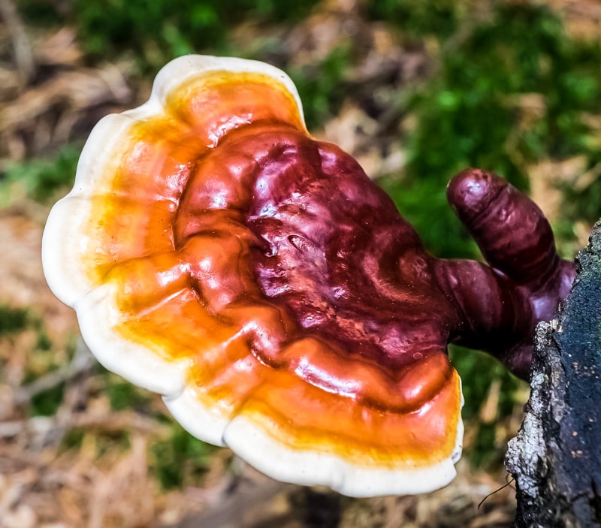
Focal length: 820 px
the dark red mushroom stem actual length ... 5.8 centimetres.
the dark red mushroom stem depth value ... 23.7 centimetres.
lens-to-reishi mushroom distance ... 20.4 centimetres.
